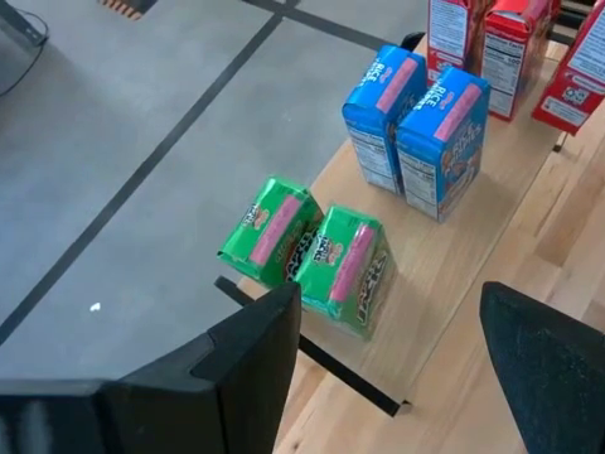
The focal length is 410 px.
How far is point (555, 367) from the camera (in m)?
0.073
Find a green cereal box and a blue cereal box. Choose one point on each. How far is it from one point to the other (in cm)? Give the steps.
Green cereal box: at (265, 247), depth ≈ 28.7 cm
Blue cereal box: at (441, 130), depth ≈ 29.6 cm
Difference in the image plane ≈ 15.2 cm
Depth difference = 29.6 - 28.7 = 0.9 cm
Straight-line distance = √(difference in the image plane² + depth difference²) = √(15.2² + 0.9²) = 15.2 cm
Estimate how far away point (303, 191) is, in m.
0.302
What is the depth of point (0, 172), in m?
2.008
